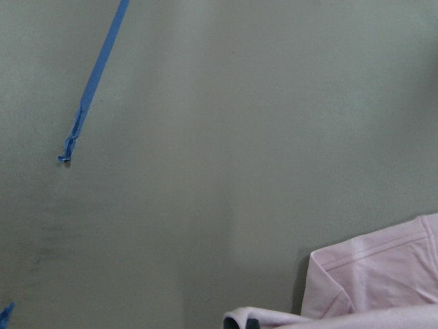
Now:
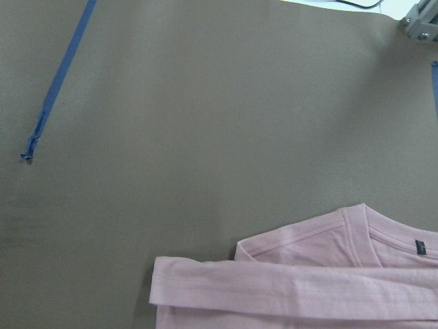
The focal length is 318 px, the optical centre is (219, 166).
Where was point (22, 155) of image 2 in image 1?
[59, 158]
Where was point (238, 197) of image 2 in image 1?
[298, 203]
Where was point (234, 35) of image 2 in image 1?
[283, 22]
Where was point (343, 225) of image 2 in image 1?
[425, 236]
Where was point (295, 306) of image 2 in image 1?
out of view
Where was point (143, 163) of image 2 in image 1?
[190, 165]
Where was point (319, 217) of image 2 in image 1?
[394, 226]
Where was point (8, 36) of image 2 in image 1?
[42, 31]
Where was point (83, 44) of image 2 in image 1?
[121, 37]
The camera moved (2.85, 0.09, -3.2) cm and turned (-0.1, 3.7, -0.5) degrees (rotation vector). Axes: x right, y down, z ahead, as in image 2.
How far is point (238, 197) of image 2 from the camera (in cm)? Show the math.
Match in image 1: (298, 203)
Lens distortion: small
Without the rotation = (298, 203) rotated by (0.1, -3.7, 0.5) degrees = (276, 203)
Shift in x = 276 - 238 = 38 px
Pixels from centre = 276 - 219 = 57 px
Depth = (focal length * move right - pixels from centre * move ahead) / shift = (318 * 2.85 - 57 * (-3.2)) / 38 = (906.3 - (-182.4)) / 38 = 1088.7 / 38 = 28.7 cm
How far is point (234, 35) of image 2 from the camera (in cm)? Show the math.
Match in image 1: (283, 22)
Lens distortion: small
Without the rotation = (283, 22) rotated by (0.1, -3.7, 0.5) degrees = (263, 23)
Shift in x = 263 - 234 = 29 px
Pixels from centre = 263 - 219 = 44 px
Depth = (focal length * move right - pixels from centre * move ahead) / shift = (318 * 2.85 - 44 * (-3.2)) / 29 = (906.3 - (-140.8)) / 29 = 1047.1 / 29 = 36.1 cm
